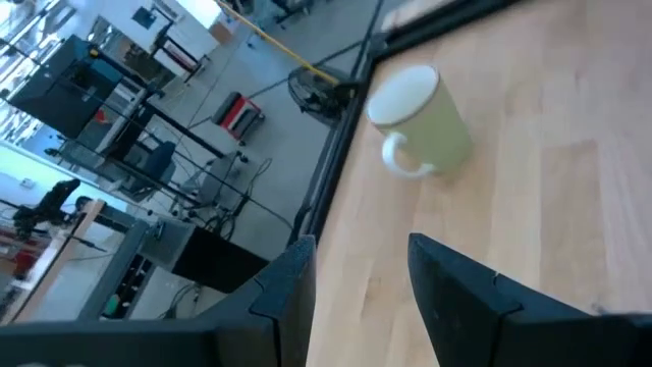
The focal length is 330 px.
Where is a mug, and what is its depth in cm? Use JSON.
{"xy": [413, 113], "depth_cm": 34.8}
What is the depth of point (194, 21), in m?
5.281
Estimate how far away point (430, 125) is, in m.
0.363
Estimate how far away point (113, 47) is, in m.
4.569
